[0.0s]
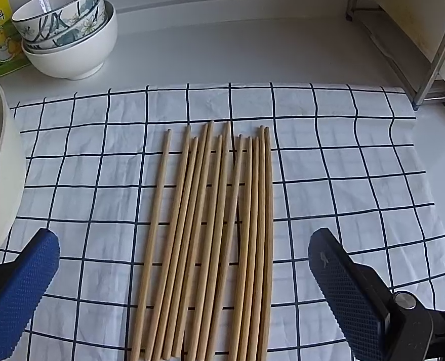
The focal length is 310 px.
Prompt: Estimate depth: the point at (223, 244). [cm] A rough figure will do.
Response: 27 centimeters

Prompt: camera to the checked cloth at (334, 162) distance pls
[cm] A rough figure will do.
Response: 31 centimeters

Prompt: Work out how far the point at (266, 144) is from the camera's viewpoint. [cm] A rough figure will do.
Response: 32 centimeters

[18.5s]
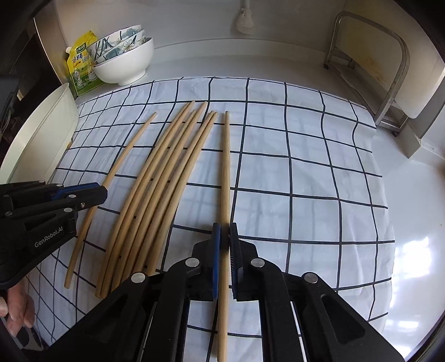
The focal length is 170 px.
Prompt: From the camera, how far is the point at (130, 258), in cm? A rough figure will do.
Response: 12 centimeters

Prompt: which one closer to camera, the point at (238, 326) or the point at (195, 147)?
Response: the point at (238, 326)

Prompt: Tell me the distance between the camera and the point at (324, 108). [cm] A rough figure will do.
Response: 16 centimeters

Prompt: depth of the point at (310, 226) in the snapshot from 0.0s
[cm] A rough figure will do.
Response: 28 centimeters

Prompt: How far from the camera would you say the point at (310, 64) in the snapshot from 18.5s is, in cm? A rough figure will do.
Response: 27 centimeters

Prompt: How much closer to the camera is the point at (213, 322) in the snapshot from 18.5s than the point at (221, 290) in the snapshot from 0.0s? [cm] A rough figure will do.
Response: 15 centimeters

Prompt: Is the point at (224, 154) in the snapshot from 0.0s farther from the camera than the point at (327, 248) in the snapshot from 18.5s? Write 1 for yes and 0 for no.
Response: 1

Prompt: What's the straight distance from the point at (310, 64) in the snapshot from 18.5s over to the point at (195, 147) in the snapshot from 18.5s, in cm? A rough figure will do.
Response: 35 centimeters

